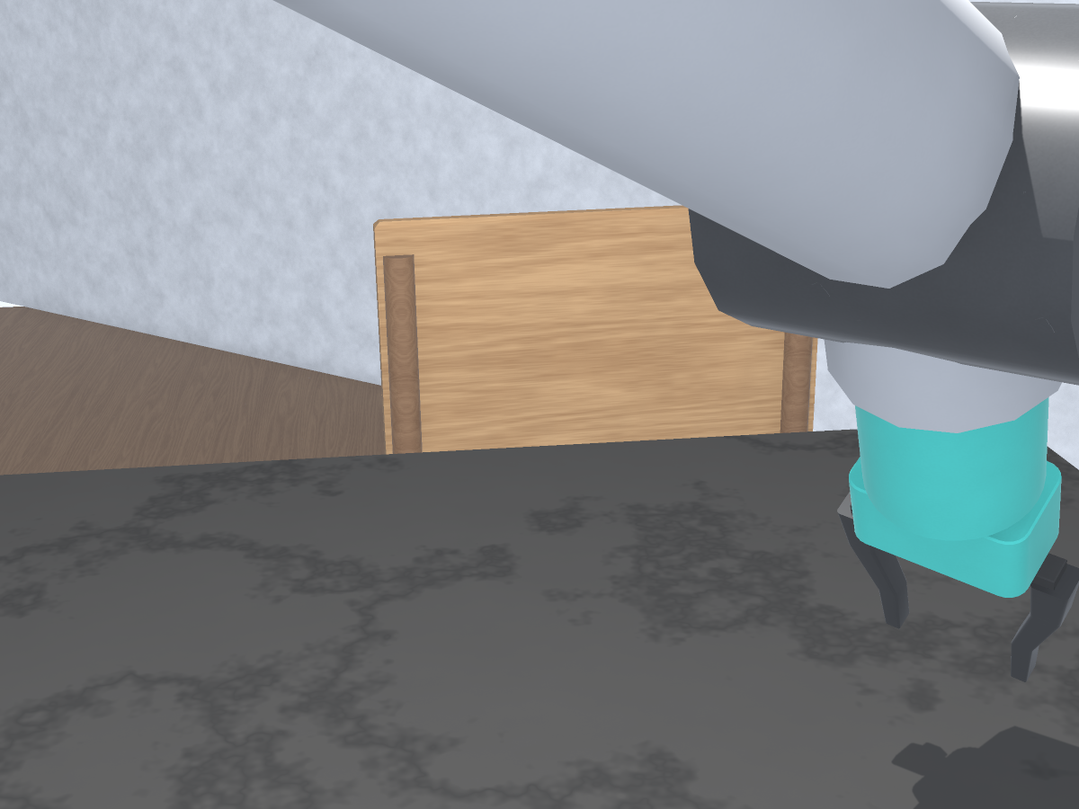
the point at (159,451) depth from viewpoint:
3.12 meters
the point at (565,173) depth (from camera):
3.05 meters
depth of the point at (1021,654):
0.58 meters
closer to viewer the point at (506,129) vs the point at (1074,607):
The point at (1074,607)
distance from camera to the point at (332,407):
3.39 meters
